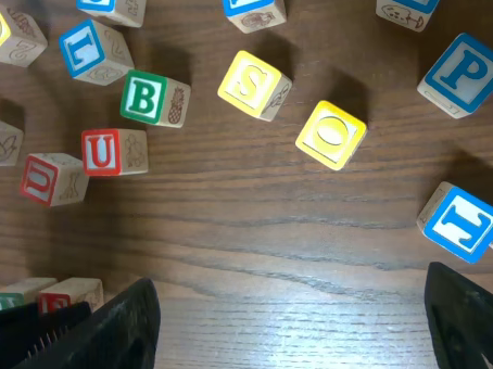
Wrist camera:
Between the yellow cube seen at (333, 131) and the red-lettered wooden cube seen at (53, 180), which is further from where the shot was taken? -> It's the red-lettered wooden cube.
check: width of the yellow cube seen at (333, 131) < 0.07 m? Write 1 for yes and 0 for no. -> 1
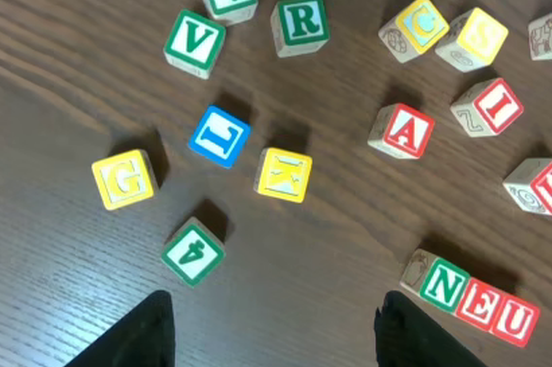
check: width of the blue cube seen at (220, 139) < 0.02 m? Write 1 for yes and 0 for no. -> 0
